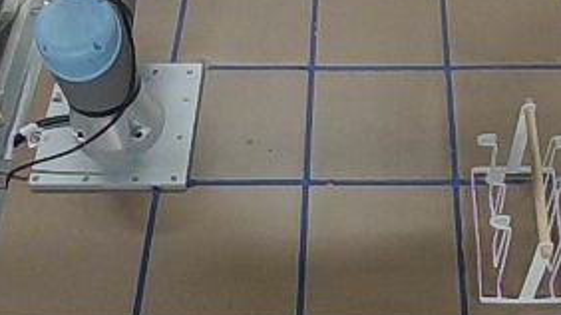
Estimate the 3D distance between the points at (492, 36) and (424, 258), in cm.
46.9
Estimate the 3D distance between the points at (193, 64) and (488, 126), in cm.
52.6
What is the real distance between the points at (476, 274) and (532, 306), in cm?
9.3
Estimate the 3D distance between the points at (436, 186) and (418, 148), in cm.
7.9
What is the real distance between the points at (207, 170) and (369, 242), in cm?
29.4
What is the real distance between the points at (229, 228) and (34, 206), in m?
0.312
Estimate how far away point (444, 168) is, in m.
1.193
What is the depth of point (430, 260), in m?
1.111
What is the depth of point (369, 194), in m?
1.170
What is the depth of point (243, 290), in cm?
109.0
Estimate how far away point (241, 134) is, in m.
1.227
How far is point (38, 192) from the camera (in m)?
1.168
